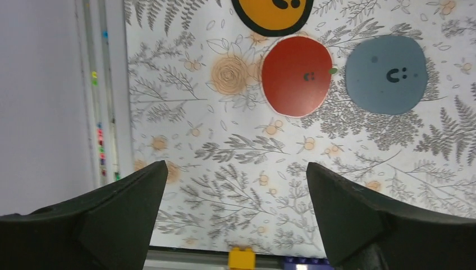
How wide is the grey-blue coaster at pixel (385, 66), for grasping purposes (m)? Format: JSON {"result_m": 0.086}
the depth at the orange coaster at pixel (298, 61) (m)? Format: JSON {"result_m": 0.262}
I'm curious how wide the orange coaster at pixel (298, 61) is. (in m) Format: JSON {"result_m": 0.075}
